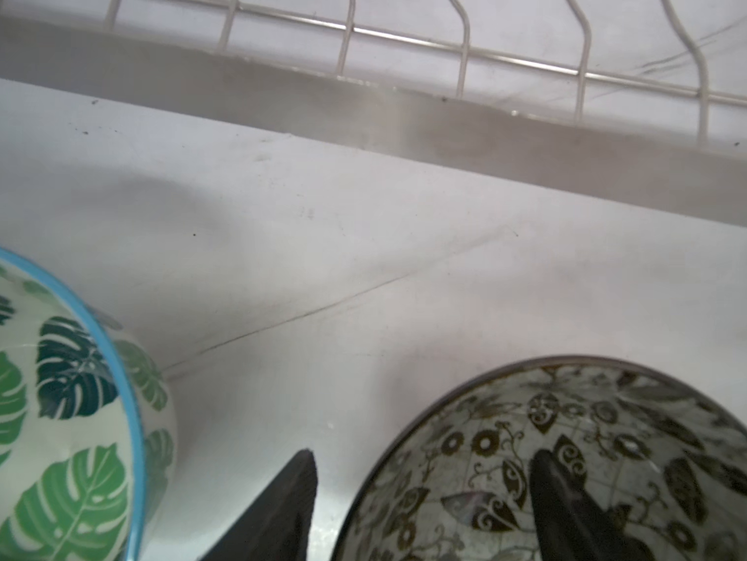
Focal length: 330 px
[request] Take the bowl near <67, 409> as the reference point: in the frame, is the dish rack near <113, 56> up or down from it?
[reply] Up.
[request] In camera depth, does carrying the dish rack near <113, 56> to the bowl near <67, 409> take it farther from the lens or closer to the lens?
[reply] Farther.
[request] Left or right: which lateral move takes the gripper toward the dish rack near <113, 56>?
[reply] Left.
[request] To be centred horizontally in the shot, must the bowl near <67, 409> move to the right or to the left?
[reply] Right.
